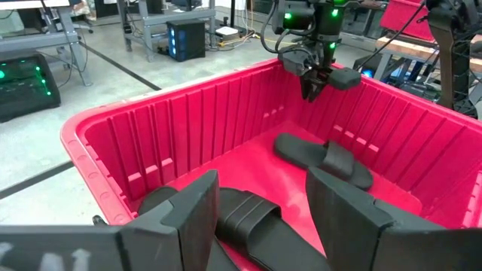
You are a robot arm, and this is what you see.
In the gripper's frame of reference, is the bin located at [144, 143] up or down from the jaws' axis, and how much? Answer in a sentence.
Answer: It's 91 mm down.
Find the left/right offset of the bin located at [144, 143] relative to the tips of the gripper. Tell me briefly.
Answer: 173 mm to the left, roughly.
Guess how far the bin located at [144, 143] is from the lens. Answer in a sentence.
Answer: I'd estimate 404 mm.
